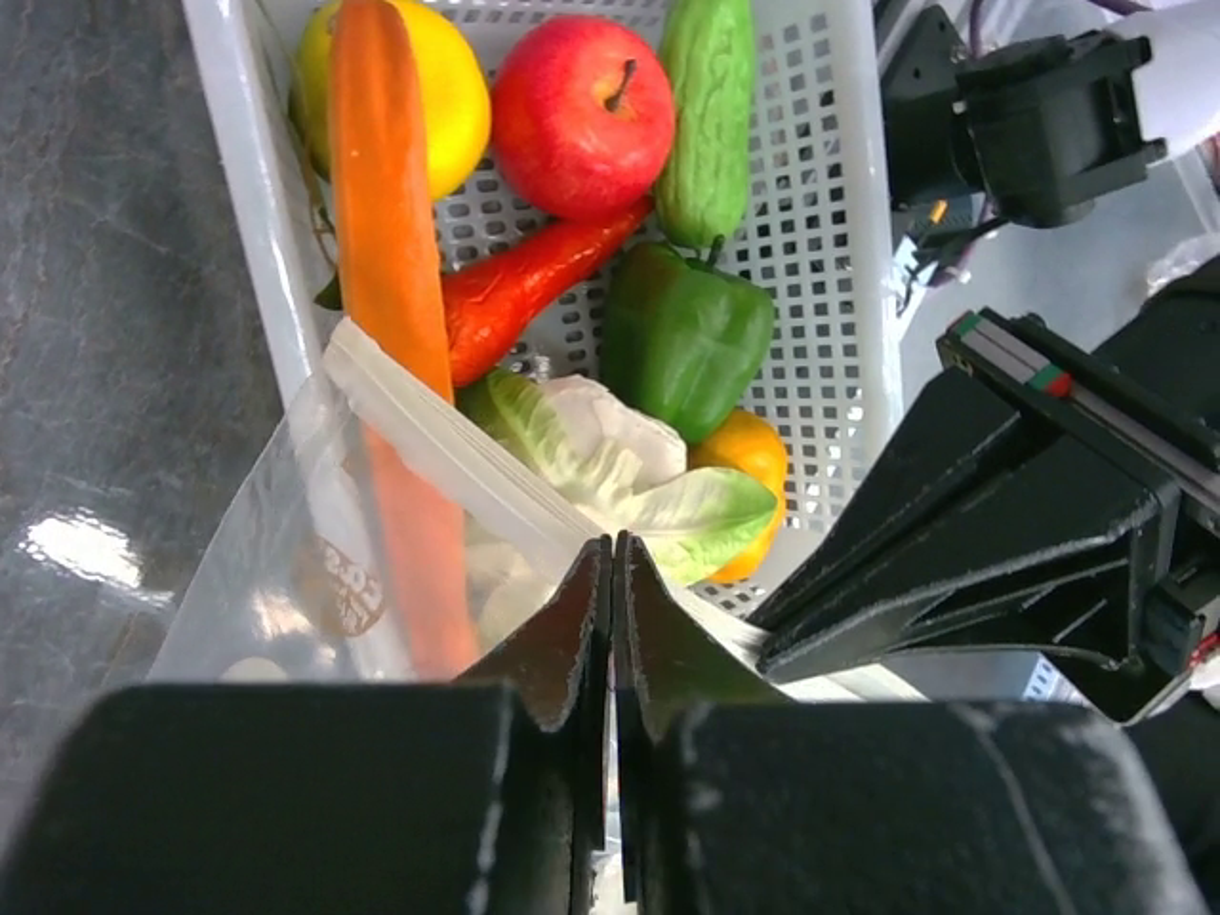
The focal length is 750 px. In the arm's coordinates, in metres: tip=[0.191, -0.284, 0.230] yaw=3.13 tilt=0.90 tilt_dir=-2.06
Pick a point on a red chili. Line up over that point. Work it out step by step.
Red chili: at (492, 296)
Going straight down, the gripper lands at: (567, 534)
Offset right in the image ~ 0.042 m (measured in the arm's xy plane; from this camera angle, the point appears left of the landing spot)
Offset up in the image ~ 0.068 m
Image right, in the arm's axes = (cos(yaw), sin(yaw)) = (cos(3.13), sin(3.13)) = (-1.000, 0.012)
Image up, in the arm's axes = (-sin(yaw), cos(yaw)) = (-0.012, -1.000)
Move = offset right * image right + offset up * image up = 0.042 * (-1.000, 0.012) + 0.068 * (-0.012, -1.000) = (-0.043, -0.067) m
Target = tip + move = (0.191, -0.284) + (-0.043, -0.067) = (0.148, -0.351) m
Distance to move = sqrt((-0.043)**2 + (-0.067)**2) = 0.080 m
Lined up before the move (within 0.02 m)? 0.080 >= 0.02, so no
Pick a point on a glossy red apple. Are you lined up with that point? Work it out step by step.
Glossy red apple: at (582, 96)
Going straight down, the gripper lands at: (567, 534)
Offset right in the image ~ 0.066 m
Offset up in the image ~ 0.143 m
Image right, in the arm's axes = (cos(yaw), sin(yaw)) = (cos(3.13), sin(3.13)) = (-1.000, 0.012)
Image up, in the arm's axes = (-sin(yaw), cos(yaw)) = (-0.012, -1.000)
Move = offset right * image right + offset up * image up = 0.066 * (-1.000, 0.012) + 0.143 * (-0.012, -1.000) = (-0.068, -0.142) m
Target = tip + move = (0.191, -0.284) + (-0.068, -0.142) = (0.123, -0.426) m
Distance to move = sqrt((-0.068)**2 + (-0.142)**2) = 0.157 m
Lined up (within 0.02 m)? 0.157 >= 0.02, so no
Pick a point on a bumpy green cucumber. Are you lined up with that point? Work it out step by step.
Bumpy green cucumber: at (710, 33)
Going straight down, the gripper lands at: (567, 534)
Offset right in the image ~ 0.127 m
Offset up in the image ~ 0.178 m
Image right, in the arm's axes = (cos(yaw), sin(yaw)) = (cos(3.13), sin(3.13)) = (-1.000, 0.012)
Image up, in the arm's axes = (-sin(yaw), cos(yaw)) = (-0.012, -1.000)
Move = offset right * image right + offset up * image up = 0.127 * (-1.000, 0.012) + 0.178 * (-0.012, -1.000) = (-0.129, -0.176) m
Target = tip + move = (0.191, -0.284) + (-0.129, -0.176) = (0.062, -0.460) m
Distance to move = sqrt((-0.129)**2 + (-0.176)**2) = 0.218 m
Lined up (within 0.02 m)? 0.218 >= 0.02, so no
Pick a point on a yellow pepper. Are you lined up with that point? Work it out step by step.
Yellow pepper: at (748, 447)
Going straight down, the gripper lands at: (567, 534)
Offset right in the image ~ 0.169 m
Offset up in the image ~ -0.001 m
Image right, in the arm's axes = (cos(yaw), sin(yaw)) = (cos(3.13), sin(3.13)) = (-1.000, 0.012)
Image up, in the arm's axes = (-sin(yaw), cos(yaw)) = (-0.012, -1.000)
Move = offset right * image right + offset up * image up = 0.169 * (-1.000, 0.012) + (-0.001) * (-0.012, -1.000) = (-0.169, 0.003) m
Target = tip + move = (0.191, -0.284) + (-0.169, 0.003) = (0.022, -0.281) m
Distance to move = sqrt((-0.169)**2 + 0.003**2) = 0.169 m
Lined up (within 0.02 m)? 0.169 >= 0.02, so no
